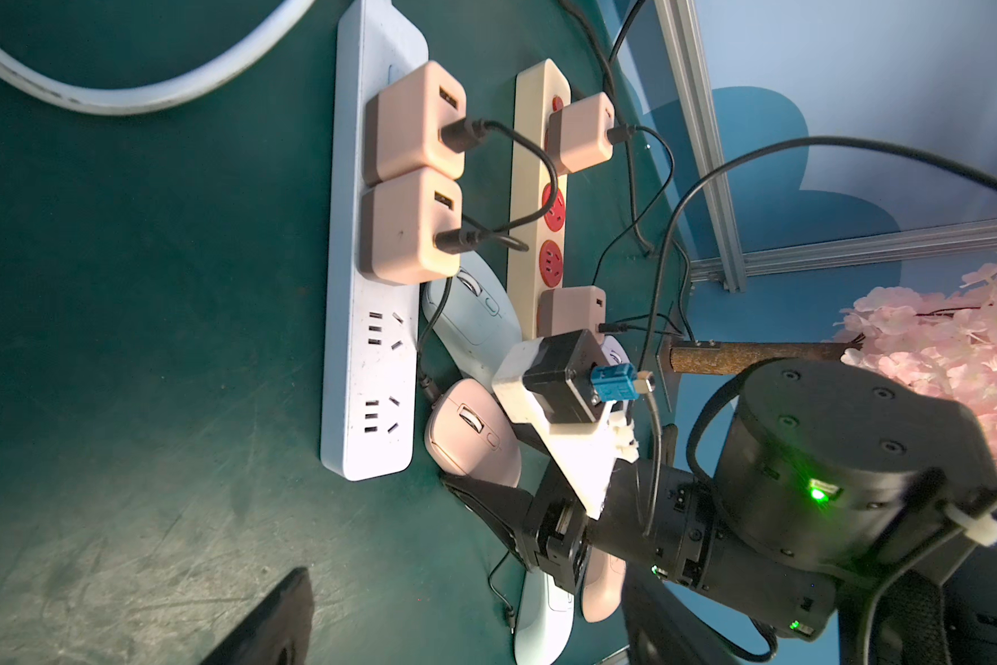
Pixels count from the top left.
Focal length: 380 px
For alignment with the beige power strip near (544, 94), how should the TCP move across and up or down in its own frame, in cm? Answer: Move 6.2 centimetres to the right and 12.6 centimetres up.
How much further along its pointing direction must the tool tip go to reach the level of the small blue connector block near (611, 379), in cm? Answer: Roughly 7.8 centimetres ahead of the tips.
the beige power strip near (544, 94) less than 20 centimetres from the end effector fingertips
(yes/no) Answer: No.
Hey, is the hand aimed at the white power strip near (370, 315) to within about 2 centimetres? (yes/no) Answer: No.
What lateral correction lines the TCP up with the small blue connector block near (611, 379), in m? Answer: Something like 0.062 metres to the right.
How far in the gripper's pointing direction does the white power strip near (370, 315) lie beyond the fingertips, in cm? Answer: 11.6 centimetres from the fingertips.
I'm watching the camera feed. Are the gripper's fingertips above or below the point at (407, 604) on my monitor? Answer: The gripper's fingertips appear above the point at (407, 604) in the photo.
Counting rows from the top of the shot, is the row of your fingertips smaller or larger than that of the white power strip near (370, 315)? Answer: The row number is larger for the fingertips.
